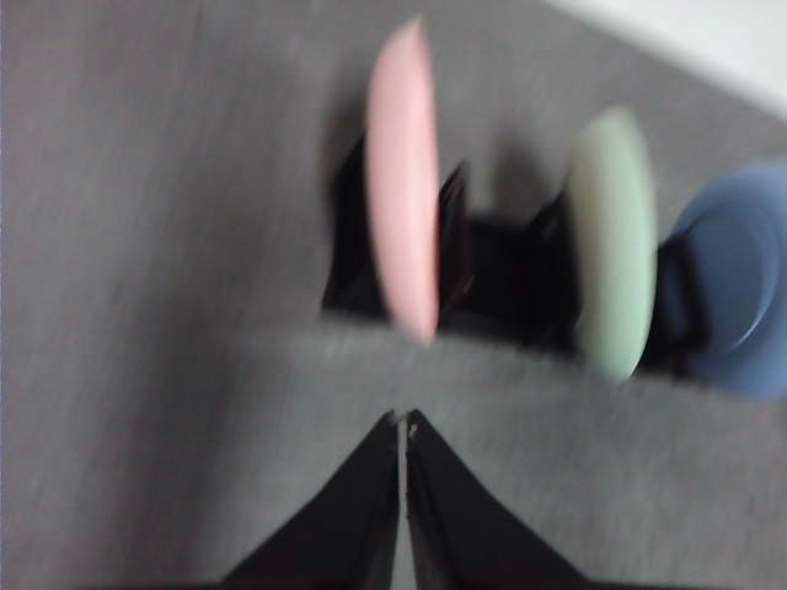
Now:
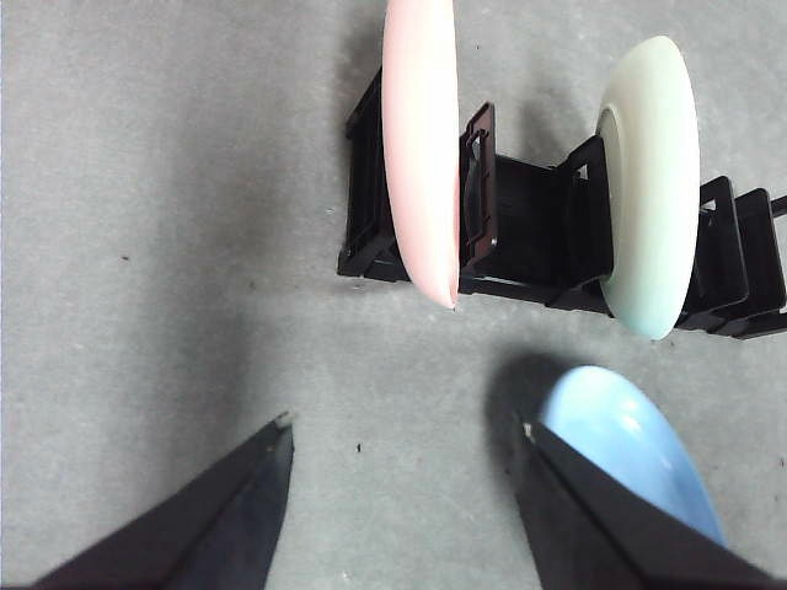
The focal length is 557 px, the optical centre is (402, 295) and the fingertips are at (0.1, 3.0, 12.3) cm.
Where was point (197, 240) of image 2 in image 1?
[188, 275]
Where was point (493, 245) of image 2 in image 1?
[469, 290]
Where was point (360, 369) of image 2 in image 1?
[342, 399]
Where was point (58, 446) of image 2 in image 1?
[42, 460]
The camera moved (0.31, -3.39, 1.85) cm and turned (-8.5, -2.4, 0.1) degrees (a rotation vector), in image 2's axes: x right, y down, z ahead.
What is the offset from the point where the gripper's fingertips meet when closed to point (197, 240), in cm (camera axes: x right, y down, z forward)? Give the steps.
Match in image 1: (188, 275)
Lens distortion: small
Corrected for the turn = (188, 275) rotated by (8.5, 2.4, -0.1) degrees = (211, 192)
Parallax in y = 192 - 240 = -48 px
Pixels from centre = 192 - 295 = -103 px
Depth = (focal length × move down - pixels from centre × move ahead) / parallax = (557 × (-3.39) - (-103) × 1.85) / (-48) = (-1888.23 - (-190.55)) / (-48) = -1697.68 / (-48) = 35.4 cm
Right of the camera = (x - centre x) × depth / focal length = (197 - 402) × 35.4 / 557 = -13.0 cm
Down from the camera = (y - centre y) × depth / focal length = (240 - 295) × 35.4 / 557 = -3.5 cm
Offset = (right, down, depth) - fingertips = (-13.0, -3.5, 35.4) - (0.1, 3.0, 12.3) = (-13.1, -6.5, 23.1) cm
Between the fingers? no
